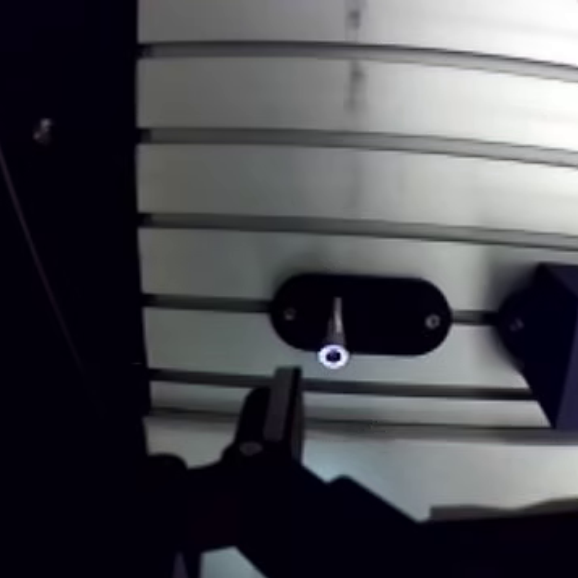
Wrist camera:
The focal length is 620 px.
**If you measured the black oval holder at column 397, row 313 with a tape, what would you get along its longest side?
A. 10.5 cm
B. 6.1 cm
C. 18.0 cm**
A

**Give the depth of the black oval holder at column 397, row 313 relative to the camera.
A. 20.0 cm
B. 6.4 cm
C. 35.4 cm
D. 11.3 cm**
C

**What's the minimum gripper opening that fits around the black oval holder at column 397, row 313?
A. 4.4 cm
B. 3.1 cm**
A

